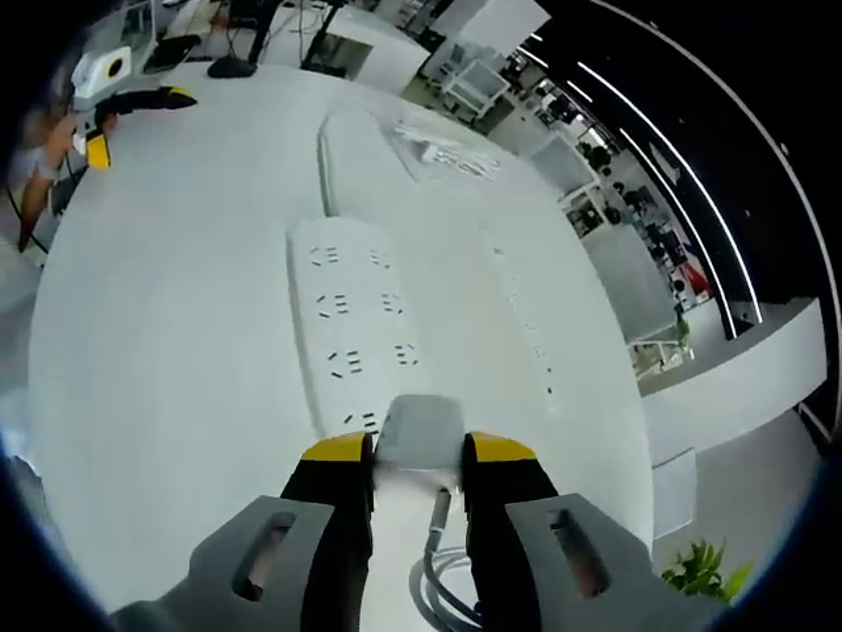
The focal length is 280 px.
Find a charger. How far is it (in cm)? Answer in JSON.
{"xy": [419, 431], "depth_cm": 10.1}
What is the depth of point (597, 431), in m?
0.396
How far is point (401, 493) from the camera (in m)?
0.086
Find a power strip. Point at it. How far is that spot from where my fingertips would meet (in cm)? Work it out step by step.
Where the fingertips would meet: pixel (443, 429), depth ~ 12.8 cm
Power strip: pixel (349, 321), depth ~ 19.4 cm
Forward = object depth - fingertip depth = 19.4 - 12.8 = 6.6 cm
Right of the fingertips ~ -6.2 cm
Down from the fingertips ~ -5.1 cm
Straight-line distance = sqrt(forward**2 + right**2 + down**2) = sqrt(6.6**2 + (-6.2)**2 + (-5.1)**2) = 10.4 cm
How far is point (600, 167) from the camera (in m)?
3.085
